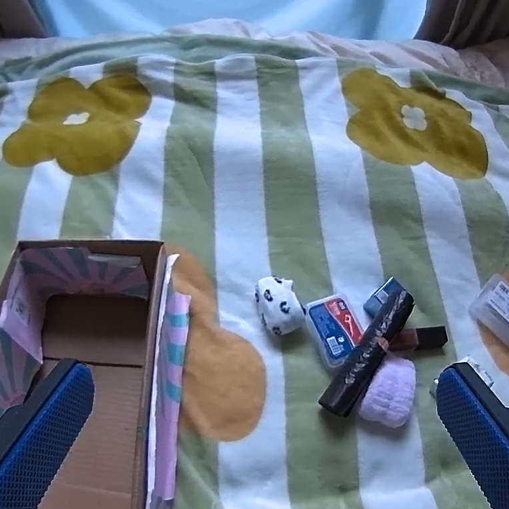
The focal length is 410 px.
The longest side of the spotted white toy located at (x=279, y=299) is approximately 7 centimetres.
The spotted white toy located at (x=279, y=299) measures 4 centimetres across.
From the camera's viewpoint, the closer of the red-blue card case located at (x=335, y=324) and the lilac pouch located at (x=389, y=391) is the lilac pouch.
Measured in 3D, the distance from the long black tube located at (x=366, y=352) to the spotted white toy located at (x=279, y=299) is 11 centimetres.
